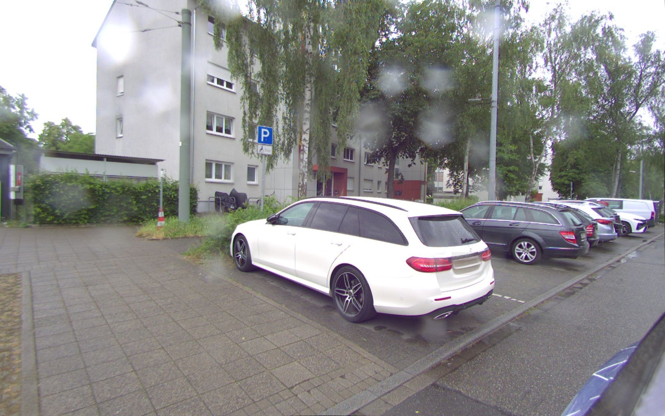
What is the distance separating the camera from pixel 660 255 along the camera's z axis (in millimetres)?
10560

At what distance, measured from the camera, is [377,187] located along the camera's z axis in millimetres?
37023

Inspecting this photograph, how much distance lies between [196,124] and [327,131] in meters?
7.92

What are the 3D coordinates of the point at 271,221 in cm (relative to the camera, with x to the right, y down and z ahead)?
(-95, 27, 571)

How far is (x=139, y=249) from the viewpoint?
25.2ft

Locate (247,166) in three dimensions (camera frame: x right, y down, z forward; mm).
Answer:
(-5101, -2310, 21824)

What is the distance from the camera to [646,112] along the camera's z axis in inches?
1203

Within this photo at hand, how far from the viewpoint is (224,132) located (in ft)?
73.0

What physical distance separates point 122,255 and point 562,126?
33.9 m

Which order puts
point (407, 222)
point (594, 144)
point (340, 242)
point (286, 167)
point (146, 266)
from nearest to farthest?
point (407, 222) < point (340, 242) < point (146, 266) < point (286, 167) < point (594, 144)

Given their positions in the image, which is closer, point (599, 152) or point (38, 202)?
point (38, 202)

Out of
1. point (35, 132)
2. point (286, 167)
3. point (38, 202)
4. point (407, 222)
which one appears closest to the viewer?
point (407, 222)

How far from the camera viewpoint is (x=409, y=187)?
39.1 m

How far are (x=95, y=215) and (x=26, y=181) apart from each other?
205 centimetres

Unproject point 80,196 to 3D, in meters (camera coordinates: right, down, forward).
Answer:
(-8.13, -0.25, 11.27)

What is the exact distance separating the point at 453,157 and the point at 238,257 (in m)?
33.9

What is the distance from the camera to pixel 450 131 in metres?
23.4

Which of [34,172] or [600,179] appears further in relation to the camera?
[600,179]

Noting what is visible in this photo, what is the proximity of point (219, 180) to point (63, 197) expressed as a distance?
31.2 feet

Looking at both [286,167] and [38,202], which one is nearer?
[38,202]

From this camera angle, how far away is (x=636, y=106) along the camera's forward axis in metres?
28.0

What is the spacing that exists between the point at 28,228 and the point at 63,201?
120 centimetres

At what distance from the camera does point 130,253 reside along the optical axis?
7226 mm
